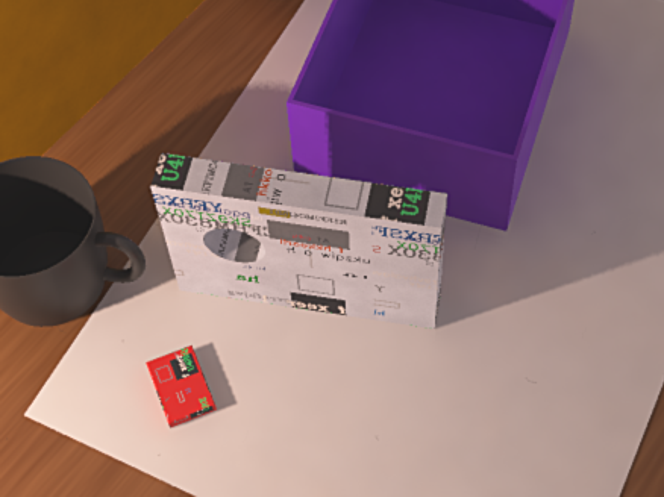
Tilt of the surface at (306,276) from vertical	0 deg
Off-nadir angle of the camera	31 deg
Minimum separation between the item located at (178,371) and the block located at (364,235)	4.5 cm
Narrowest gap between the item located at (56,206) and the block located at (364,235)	1.7 cm
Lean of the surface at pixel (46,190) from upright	4 deg
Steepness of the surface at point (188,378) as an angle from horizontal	0 deg
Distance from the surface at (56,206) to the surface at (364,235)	25.5 cm
